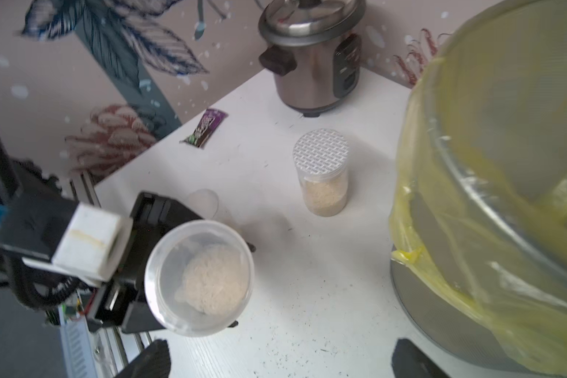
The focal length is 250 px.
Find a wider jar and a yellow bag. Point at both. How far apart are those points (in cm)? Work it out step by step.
Wider jar: at (320, 151), depth ≈ 36.5 cm
Yellow bag: at (501, 180), depth ≈ 12.4 cm
Gap in the image plane ≈ 8.6 cm
Depth gap = 36.5 - 12.4 = 24.1 cm
Total distance = sqrt(gap in the image plane^2 + depth gap^2) = sqrt(8.6^2 + 24.1^2) = 25.6 cm
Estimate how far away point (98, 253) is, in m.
0.122
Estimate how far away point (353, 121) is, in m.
0.550
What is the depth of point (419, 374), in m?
0.078
